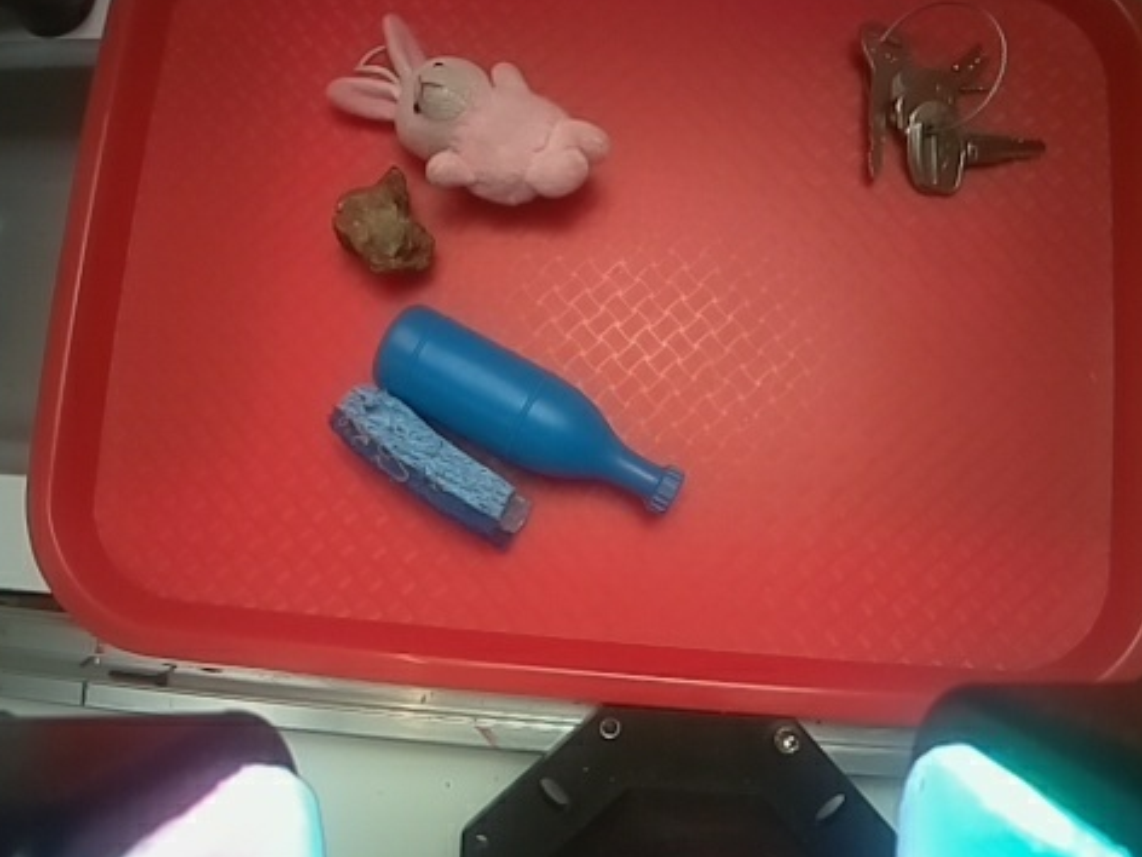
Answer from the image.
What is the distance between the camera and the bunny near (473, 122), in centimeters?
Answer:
Approximately 27.1 centimeters.
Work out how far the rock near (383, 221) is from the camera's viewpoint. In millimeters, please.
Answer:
Approximately 273 millimeters.
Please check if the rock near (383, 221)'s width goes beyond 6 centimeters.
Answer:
No.
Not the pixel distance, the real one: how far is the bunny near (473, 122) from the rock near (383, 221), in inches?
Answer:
Approximately 1.8 inches.
